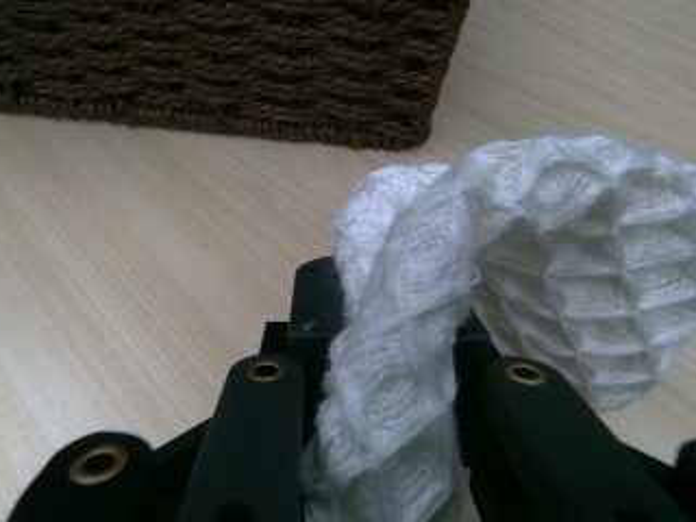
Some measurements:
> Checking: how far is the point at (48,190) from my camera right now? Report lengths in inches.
7.0
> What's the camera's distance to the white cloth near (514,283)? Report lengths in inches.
3.9
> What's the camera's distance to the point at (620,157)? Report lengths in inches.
3.1
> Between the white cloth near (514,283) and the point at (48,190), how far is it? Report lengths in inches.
6.9
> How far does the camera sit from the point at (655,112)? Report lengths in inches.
9.2
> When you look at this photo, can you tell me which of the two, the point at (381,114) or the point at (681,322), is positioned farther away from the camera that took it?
point at (381,114)
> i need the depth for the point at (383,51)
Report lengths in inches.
6.6
